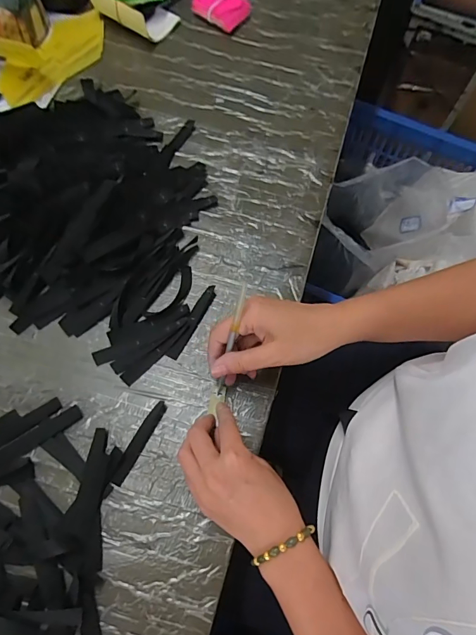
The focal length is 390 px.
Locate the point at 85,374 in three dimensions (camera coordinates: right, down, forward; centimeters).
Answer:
(-15.9, 6.4, 39.5)

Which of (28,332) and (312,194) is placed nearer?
(28,332)

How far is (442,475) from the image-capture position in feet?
0.663

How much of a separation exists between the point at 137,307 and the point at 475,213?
52.9cm

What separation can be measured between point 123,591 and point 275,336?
10.46 inches

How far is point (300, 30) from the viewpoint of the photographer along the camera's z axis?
61.6cm

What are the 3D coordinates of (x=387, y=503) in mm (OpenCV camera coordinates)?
(103, 131, 248)

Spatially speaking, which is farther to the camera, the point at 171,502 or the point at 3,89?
the point at 3,89

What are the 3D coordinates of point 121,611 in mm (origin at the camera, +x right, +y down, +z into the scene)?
(-103, 261, 296)

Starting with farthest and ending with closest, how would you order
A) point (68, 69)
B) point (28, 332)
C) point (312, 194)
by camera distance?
point (68, 69)
point (312, 194)
point (28, 332)

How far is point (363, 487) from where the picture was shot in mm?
283

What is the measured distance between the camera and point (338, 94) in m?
0.566

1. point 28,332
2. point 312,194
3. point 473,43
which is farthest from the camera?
point 473,43

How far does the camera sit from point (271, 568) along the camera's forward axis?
0.276 metres

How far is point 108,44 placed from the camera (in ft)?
1.937

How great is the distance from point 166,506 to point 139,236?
0.285 m

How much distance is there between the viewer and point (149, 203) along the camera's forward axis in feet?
1.539

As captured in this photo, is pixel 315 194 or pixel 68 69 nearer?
pixel 315 194

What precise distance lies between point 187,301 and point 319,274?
0.294m

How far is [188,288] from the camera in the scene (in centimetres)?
44.1

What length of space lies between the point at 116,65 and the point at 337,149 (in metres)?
0.312

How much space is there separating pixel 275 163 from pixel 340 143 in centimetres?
8.8

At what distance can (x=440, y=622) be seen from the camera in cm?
15.6
